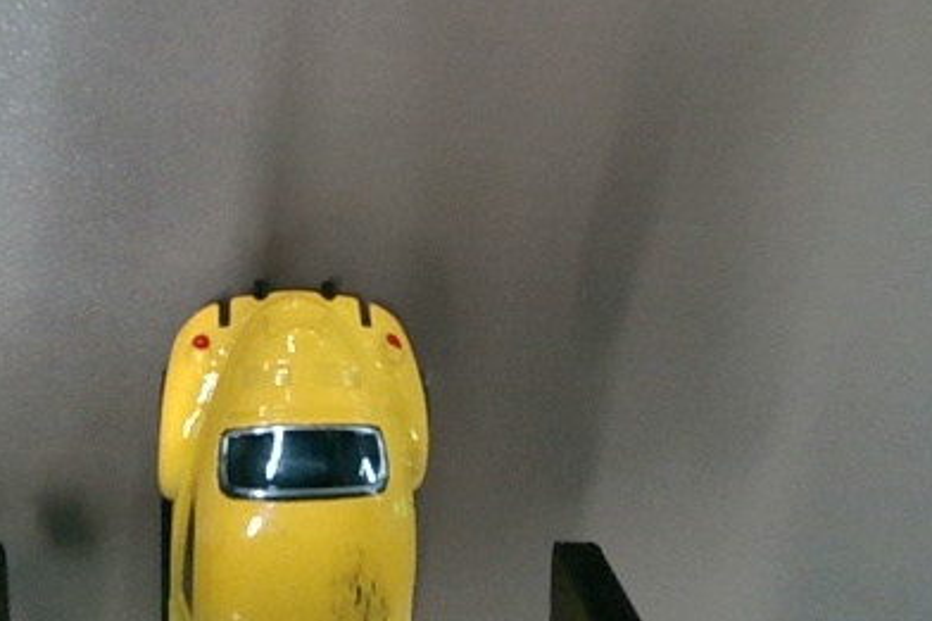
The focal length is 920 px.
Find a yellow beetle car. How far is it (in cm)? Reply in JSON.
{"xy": [293, 417], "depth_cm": 13.4}
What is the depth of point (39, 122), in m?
0.15
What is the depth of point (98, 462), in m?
0.17
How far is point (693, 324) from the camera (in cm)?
18.0
